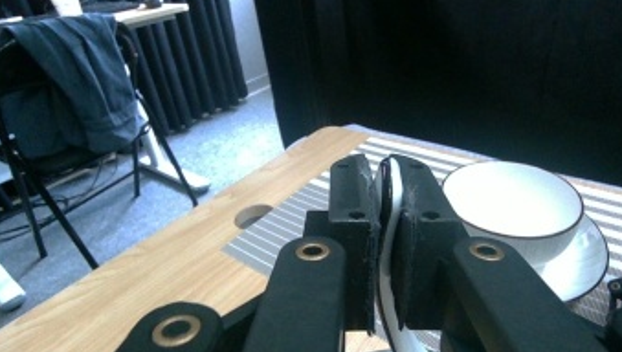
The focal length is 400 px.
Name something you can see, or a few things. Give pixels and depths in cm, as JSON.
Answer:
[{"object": "white bowl", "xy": [512, 198], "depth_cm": 36.5}, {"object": "small plate", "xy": [584, 263], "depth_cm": 32.4}]

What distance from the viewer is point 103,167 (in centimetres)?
206.4

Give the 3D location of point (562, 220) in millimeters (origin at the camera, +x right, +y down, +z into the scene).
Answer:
(214, 38, 323)

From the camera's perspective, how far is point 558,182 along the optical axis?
0.34 metres

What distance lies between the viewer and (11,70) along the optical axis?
103.7 centimetres

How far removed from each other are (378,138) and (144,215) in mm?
1338

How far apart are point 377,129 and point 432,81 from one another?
1.113ft

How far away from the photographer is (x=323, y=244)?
0.07 metres

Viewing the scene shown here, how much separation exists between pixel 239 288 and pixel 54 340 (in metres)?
0.16

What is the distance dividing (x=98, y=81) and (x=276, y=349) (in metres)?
1.22

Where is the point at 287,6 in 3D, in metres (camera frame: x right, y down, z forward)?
(-0.079, -0.582, 1.375)

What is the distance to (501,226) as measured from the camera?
1.184 ft

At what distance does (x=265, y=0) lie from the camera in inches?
53.98

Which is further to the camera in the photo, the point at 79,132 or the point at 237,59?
the point at 237,59

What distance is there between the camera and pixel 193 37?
2.27 metres

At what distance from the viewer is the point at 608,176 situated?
3.709ft

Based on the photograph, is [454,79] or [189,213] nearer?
[189,213]

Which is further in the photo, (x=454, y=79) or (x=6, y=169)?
(x=6, y=169)
